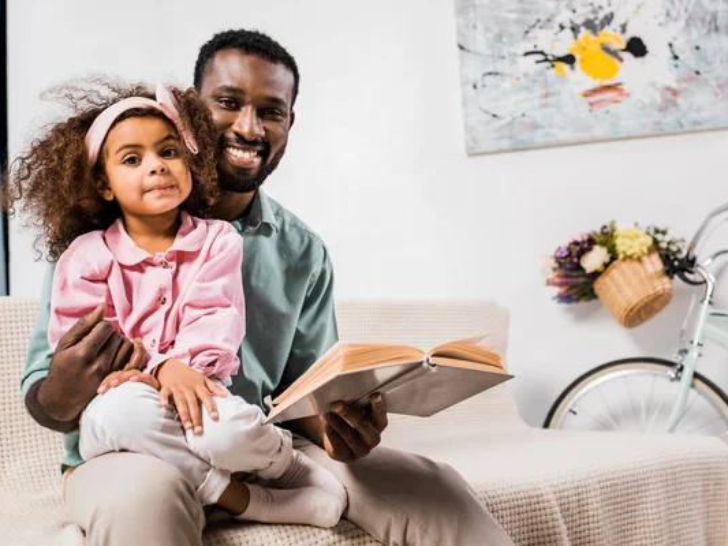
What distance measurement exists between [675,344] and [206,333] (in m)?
2.17

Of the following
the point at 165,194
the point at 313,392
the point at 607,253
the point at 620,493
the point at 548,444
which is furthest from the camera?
the point at 607,253

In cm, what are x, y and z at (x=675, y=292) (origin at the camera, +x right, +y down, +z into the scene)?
(98, 6, 293)

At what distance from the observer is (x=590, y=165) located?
3028 mm

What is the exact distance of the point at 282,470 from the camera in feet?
3.66

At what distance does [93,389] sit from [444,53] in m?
2.36

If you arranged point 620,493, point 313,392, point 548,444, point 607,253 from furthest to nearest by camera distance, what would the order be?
point 607,253
point 548,444
point 620,493
point 313,392

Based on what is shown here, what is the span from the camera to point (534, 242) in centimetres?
305

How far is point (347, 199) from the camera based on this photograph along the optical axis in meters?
3.19

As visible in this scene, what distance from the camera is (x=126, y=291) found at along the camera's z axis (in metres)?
1.15

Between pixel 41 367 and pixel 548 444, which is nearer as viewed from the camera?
pixel 41 367

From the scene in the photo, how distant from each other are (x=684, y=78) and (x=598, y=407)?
109cm

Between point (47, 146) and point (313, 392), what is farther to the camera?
point (47, 146)

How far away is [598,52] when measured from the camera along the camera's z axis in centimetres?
303

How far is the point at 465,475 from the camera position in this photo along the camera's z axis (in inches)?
60.3

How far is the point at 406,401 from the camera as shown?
1.16m

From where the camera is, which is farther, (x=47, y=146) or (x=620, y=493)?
(x=620, y=493)

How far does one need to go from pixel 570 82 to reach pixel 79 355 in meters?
2.35

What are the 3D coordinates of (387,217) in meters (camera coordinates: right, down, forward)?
(0.08, -0.19, 3.16)

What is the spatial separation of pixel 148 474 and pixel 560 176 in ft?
7.61

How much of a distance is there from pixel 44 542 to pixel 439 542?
0.47 metres

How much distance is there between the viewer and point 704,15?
2973 millimetres

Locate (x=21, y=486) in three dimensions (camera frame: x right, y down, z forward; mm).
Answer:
(-589, 367, 1608)
